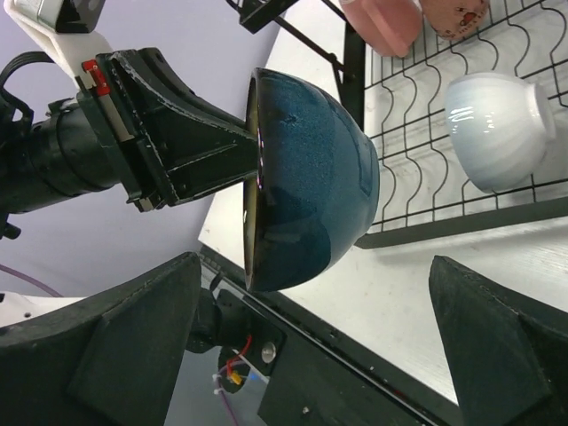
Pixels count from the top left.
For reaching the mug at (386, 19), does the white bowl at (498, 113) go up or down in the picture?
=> up
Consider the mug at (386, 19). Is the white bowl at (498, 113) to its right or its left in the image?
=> right
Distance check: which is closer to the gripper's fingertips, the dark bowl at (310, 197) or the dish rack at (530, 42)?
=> the dark bowl
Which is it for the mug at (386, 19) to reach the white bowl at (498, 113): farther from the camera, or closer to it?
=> closer
